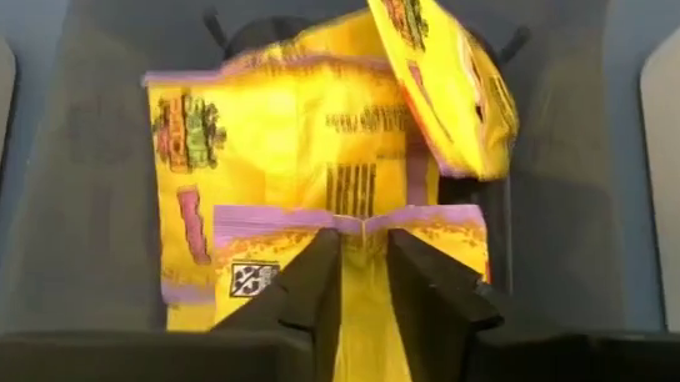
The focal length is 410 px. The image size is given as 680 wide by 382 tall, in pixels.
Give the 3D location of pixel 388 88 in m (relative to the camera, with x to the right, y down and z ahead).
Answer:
(0.013, -0.027, 0.106)

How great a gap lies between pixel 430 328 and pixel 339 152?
4.9 centimetres

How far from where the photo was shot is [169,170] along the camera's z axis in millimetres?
107

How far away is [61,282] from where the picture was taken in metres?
0.147

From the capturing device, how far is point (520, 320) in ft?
0.201

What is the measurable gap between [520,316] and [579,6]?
0.163 m

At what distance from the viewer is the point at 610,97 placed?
163 mm

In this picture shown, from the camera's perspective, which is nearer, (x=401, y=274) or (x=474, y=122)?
(x=401, y=274)

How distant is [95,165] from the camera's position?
15.5 centimetres

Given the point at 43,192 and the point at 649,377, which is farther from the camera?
the point at 43,192

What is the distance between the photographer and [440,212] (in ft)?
0.329

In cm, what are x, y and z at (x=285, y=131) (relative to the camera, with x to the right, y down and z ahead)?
(-1.4, -1.5, 10.4)

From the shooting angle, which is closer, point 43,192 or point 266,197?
point 266,197

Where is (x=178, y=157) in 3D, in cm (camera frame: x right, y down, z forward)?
(-4.3, -0.9, 10.7)

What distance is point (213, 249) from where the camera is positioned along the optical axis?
0.337 ft

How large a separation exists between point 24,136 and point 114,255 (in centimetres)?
6.6

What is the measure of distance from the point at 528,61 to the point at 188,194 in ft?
0.462

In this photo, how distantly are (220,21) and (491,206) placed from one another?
13.3cm

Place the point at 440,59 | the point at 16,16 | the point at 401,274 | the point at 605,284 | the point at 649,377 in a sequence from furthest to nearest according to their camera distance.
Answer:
the point at 16,16 > the point at 605,284 > the point at 440,59 > the point at 401,274 > the point at 649,377

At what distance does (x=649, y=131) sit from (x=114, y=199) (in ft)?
0.687

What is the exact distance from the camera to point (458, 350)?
63mm

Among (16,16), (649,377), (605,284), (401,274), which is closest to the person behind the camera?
(649,377)

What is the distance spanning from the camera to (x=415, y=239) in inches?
3.79
